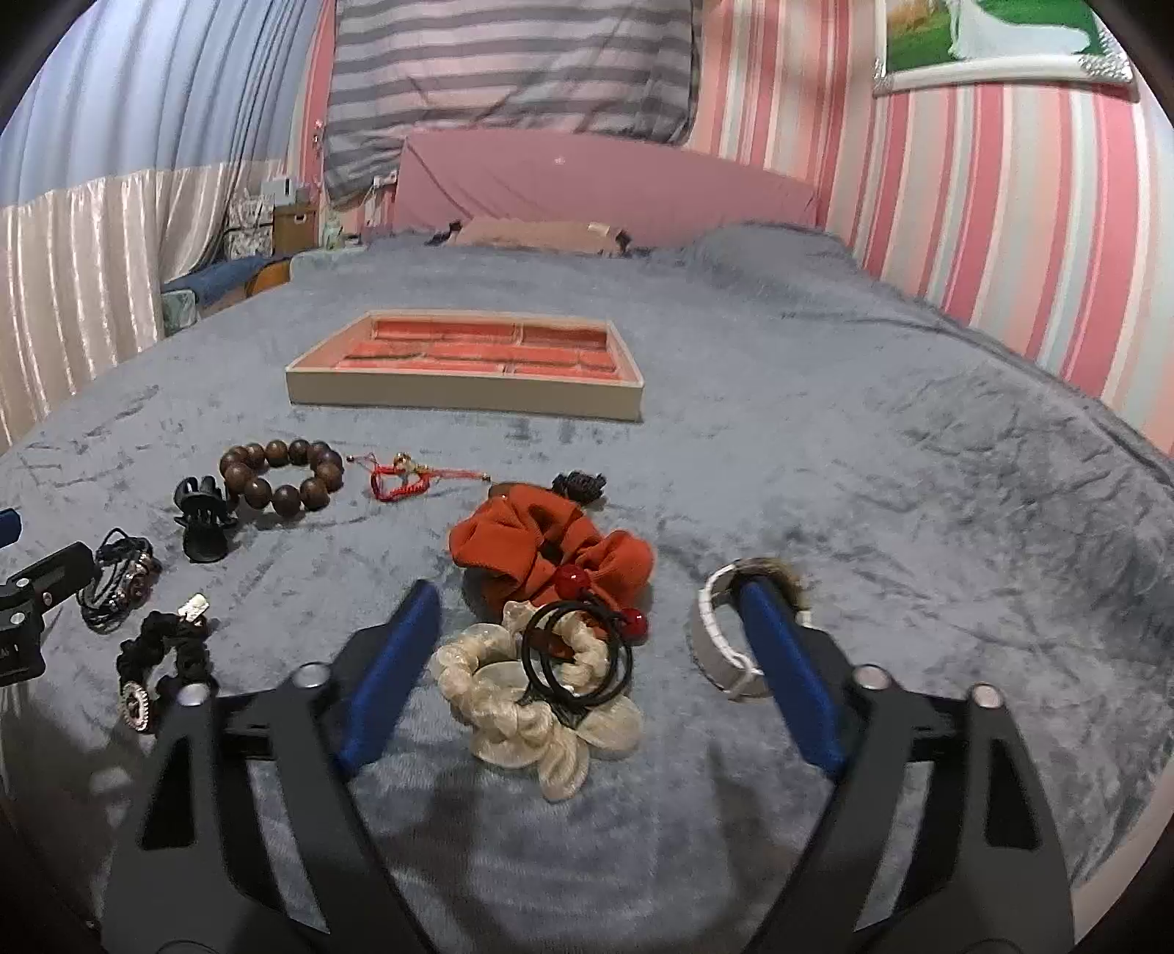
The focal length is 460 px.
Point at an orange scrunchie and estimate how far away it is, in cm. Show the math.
Position in the image: (511, 534)
Opposite edges: (450, 550), (646, 543)
Span in the image = √((646 - 450)² + (550 - 543)²) = 196 px
Real span ≈ 9.3 cm
Depth = focal length × real span / span in the image = 460 × 9.3 / 196 = 21.8 cm
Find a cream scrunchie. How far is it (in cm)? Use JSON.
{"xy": [478, 674], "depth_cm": 15.5}
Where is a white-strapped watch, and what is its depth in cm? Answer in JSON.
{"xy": [731, 671], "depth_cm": 18.0}
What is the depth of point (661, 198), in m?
1.742
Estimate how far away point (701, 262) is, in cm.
153.2
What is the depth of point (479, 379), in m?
0.362
